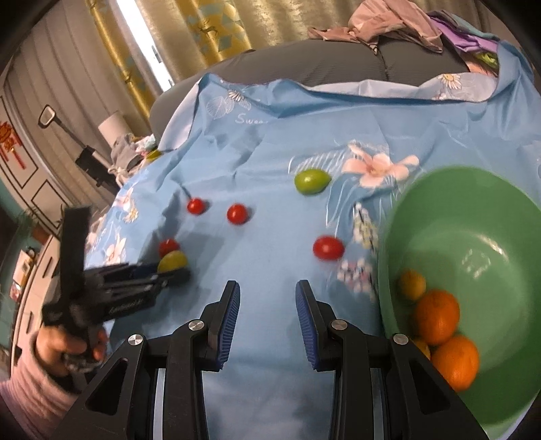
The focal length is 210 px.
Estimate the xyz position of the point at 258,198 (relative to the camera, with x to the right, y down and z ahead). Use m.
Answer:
(-0.016, -0.048, 0.296)

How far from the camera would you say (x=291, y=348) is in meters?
0.157

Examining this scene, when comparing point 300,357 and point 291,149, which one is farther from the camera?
point 291,149

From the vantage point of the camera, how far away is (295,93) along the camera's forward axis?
425 mm

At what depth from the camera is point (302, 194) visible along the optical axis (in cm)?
27.2

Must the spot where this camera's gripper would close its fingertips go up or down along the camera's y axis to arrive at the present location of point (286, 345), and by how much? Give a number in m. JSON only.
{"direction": "down", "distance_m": 0.061}

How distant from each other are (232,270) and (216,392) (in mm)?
136

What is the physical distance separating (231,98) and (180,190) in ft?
1.098

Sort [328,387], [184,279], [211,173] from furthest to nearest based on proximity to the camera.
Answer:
[211,173] > [184,279] > [328,387]

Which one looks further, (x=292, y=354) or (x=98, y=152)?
(x=98, y=152)

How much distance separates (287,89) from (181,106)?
32.3cm

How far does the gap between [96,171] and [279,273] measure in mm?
1442

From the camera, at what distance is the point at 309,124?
1.334ft

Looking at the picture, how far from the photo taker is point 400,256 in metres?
0.150

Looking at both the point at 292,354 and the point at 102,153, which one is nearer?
the point at 292,354

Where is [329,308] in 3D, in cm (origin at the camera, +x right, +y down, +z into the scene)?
(2.9, 3.6, 9.2)

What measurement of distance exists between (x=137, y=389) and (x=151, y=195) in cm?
43.7

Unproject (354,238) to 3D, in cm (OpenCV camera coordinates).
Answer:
(7.5, 0.6, 17.4)

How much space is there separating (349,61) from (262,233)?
489 millimetres

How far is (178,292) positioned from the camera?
0.773 feet

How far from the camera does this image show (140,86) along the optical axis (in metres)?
0.780

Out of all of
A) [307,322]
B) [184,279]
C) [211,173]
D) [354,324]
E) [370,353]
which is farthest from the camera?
[211,173]

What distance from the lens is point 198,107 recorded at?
19.97 inches

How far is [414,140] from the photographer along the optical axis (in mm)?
265

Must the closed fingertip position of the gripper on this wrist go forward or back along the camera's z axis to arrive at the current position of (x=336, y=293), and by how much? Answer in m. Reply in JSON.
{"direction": "forward", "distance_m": 0.034}

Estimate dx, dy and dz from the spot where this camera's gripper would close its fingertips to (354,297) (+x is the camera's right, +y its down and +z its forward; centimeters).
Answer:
(6.3, 1.2, 1.3)

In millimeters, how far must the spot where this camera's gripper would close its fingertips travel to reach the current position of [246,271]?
101
